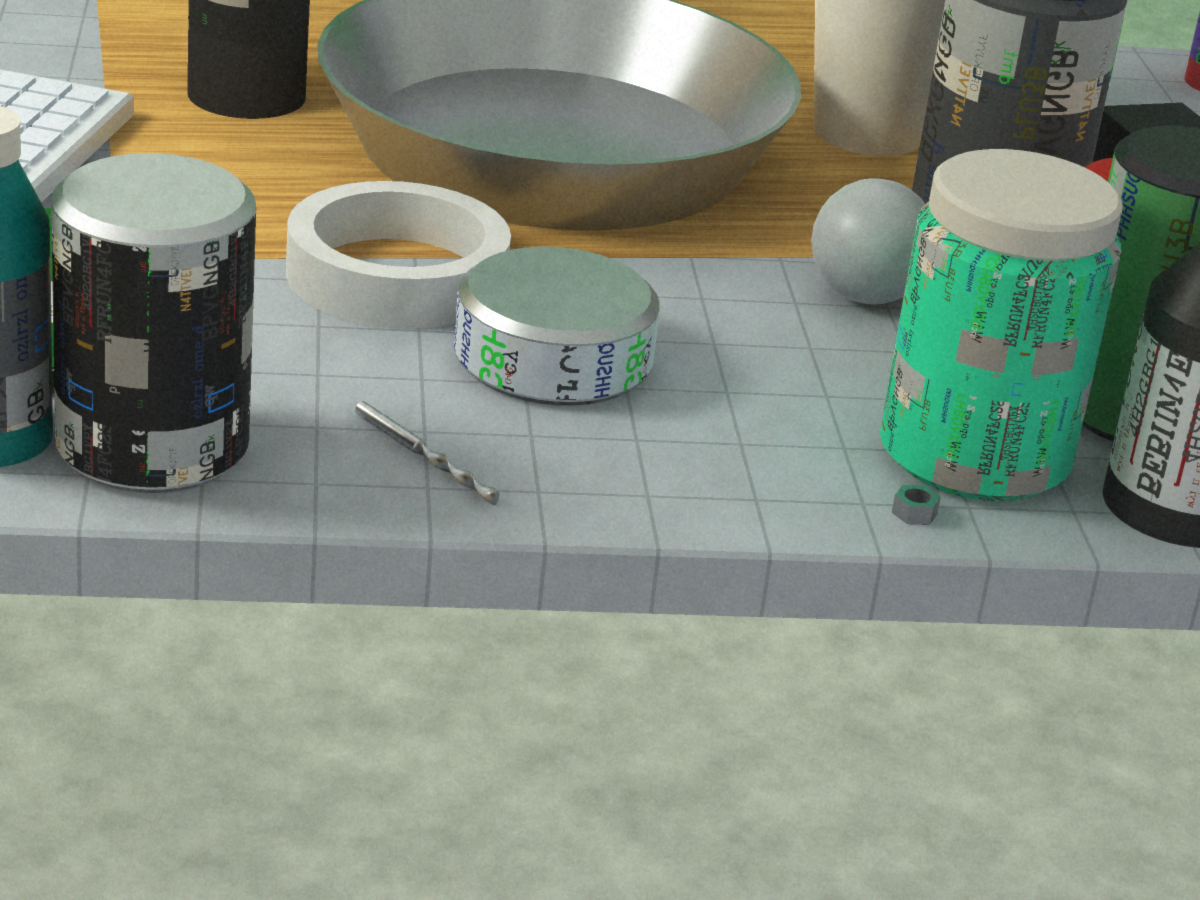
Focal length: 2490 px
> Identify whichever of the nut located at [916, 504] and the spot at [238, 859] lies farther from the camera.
the spot at [238, 859]
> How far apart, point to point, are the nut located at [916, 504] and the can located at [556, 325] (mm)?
approximately 164 mm
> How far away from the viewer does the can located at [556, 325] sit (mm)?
approximately 1013 mm
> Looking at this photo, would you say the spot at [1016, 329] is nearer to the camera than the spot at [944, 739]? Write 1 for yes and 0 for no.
1
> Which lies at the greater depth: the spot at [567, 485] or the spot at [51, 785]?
the spot at [51, 785]
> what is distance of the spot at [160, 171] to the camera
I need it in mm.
approximately 926 mm
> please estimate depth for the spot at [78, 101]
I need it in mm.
approximately 1204 mm
